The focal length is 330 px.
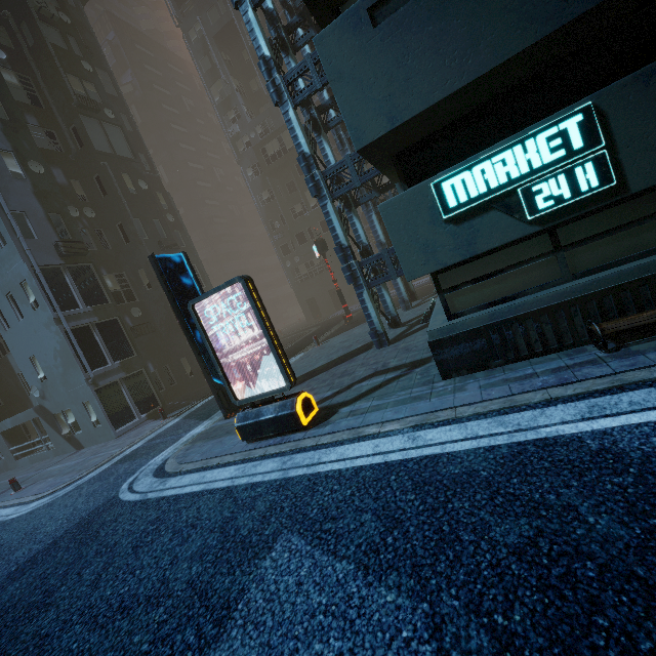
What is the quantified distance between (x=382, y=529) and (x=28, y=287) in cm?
1856

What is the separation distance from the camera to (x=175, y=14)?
3391 cm

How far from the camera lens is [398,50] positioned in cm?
524

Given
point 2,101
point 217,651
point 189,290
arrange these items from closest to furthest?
point 217,651, point 189,290, point 2,101

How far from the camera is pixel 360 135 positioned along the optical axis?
575 centimetres

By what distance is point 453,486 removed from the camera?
11.7ft

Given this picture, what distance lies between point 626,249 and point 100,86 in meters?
28.8

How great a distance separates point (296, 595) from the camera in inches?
120

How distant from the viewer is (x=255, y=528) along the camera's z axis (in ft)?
14.1

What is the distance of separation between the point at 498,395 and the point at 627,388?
146 cm

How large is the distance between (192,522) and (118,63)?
64.4 metres

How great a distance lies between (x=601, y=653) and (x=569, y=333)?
4.57 meters

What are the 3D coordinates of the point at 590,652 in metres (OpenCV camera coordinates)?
(1.50, 1.85, 1.87)

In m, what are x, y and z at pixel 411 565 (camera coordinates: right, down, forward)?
(0.73, 2.07, 2.86)

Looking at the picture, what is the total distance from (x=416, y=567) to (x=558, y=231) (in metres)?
5.38

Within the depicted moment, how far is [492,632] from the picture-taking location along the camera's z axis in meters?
2.15

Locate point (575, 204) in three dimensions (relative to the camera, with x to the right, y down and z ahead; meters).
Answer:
(3.72, -1.86, 4.93)

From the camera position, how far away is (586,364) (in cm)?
474

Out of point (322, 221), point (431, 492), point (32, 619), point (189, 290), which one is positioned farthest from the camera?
point (322, 221)

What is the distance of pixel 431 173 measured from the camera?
6.71 m

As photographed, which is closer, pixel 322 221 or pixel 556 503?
pixel 556 503

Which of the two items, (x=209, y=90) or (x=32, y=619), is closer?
(x=32, y=619)

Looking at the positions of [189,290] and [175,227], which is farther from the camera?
[175,227]
